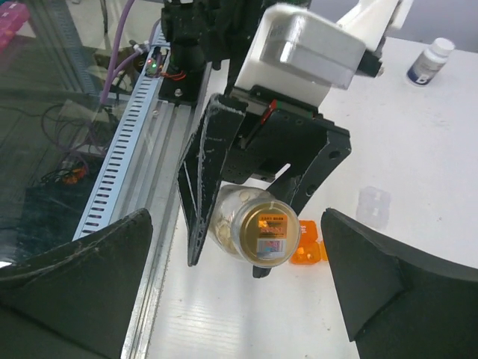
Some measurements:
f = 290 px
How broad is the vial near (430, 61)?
In reality, the vial near (430, 61) is 4.9 cm wide.
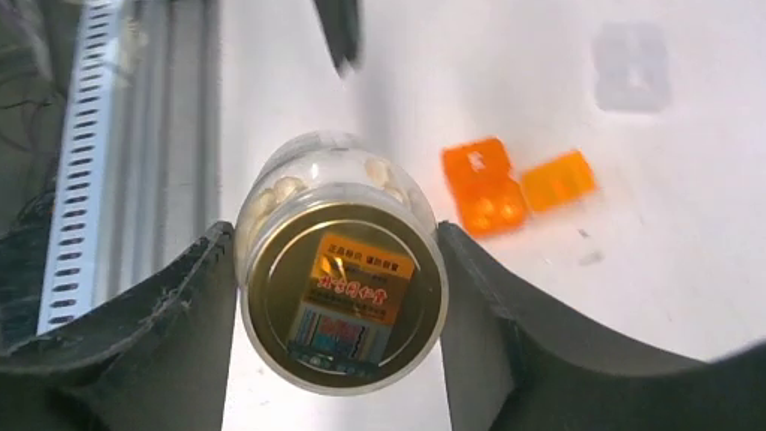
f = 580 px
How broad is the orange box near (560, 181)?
In reality, the orange box near (560, 181) is 2.7 cm wide.
